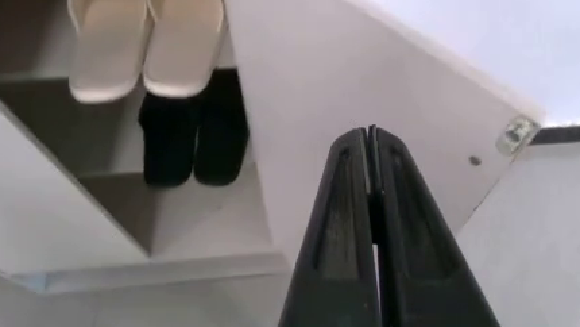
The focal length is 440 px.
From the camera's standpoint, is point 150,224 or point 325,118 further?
point 150,224

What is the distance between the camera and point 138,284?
1139 mm

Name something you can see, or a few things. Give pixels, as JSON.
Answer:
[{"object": "open door", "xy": [352, 73]}]

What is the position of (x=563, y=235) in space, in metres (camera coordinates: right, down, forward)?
(0.734, 0.194, 1.111)

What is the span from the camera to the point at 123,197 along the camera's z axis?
1.072m

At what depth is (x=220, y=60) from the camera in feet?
1.906

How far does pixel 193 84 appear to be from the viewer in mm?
547

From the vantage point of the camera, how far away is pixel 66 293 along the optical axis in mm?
1152

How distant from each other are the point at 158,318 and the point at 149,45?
0.752 metres

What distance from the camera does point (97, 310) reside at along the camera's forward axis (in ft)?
3.698

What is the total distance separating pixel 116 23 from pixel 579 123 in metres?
1.248

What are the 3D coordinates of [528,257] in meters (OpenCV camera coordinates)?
(0.624, 0.246, 1.094)

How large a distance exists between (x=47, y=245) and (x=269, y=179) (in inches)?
19.11

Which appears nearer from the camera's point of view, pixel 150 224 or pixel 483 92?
pixel 483 92

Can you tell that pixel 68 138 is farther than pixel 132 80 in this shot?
Yes

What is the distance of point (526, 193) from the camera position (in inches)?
46.15

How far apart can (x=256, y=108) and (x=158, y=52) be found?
0.149 meters

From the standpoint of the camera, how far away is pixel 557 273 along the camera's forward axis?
3.509 feet
